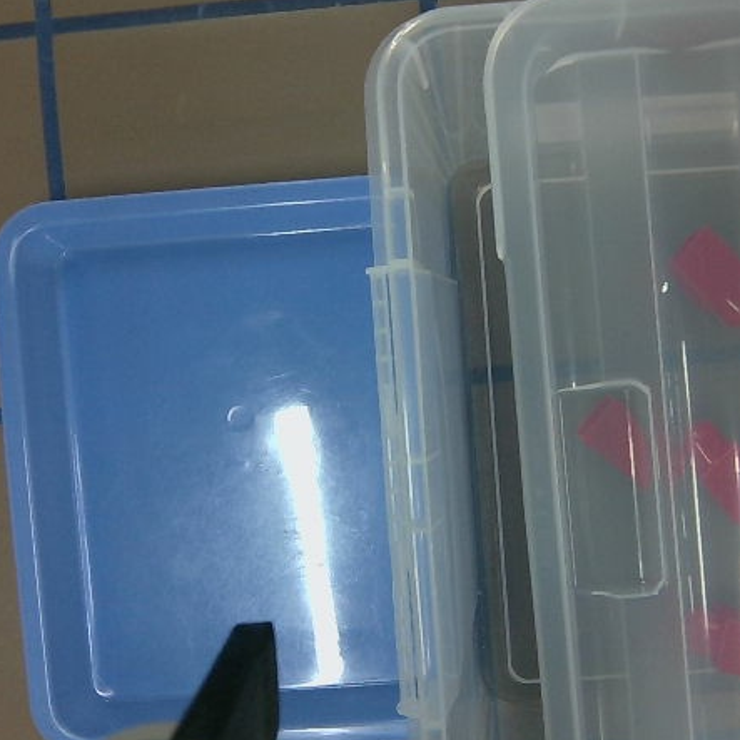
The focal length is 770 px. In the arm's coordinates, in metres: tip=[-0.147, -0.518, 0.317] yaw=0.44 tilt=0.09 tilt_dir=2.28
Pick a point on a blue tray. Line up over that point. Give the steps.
Blue tray: at (186, 333)
Going straight down, the gripper lands at: (481, 439)
Error right in the image ≈ -0.182 m
Error up in the image ≈ 0.066 m
Image right, in the arm's axes = (cos(yaw), sin(yaw)) = (cos(0.44), sin(0.44)) = (0.905, 0.426)
Image up, in the arm's axes = (-sin(yaw), cos(yaw)) = (-0.426, 0.905)
Move = error right · image right + error up · image up = -0.182 · (0.905, 0.426) + 0.066 · (-0.426, 0.905) = (-0.193, -0.018) m
Target = tip + move = (-0.147, -0.518) + (-0.193, -0.018) = (-0.340, -0.536) m
Distance to move = √((-0.193)² + (-0.018)²) = 0.194 m
Already lined up (within 0.02 m)? 0.194 ≥ 0.02, so no
